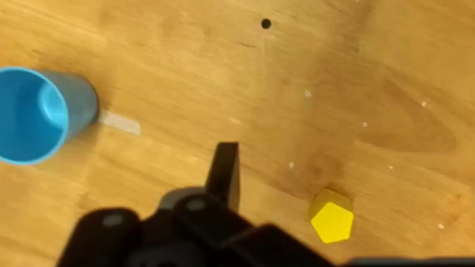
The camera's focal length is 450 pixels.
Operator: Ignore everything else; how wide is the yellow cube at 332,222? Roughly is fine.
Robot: It's about 4 cm across.
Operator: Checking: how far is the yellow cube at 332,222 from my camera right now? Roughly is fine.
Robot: Maybe 41 cm.
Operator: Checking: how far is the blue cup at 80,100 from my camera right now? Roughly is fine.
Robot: It's 39 cm away.
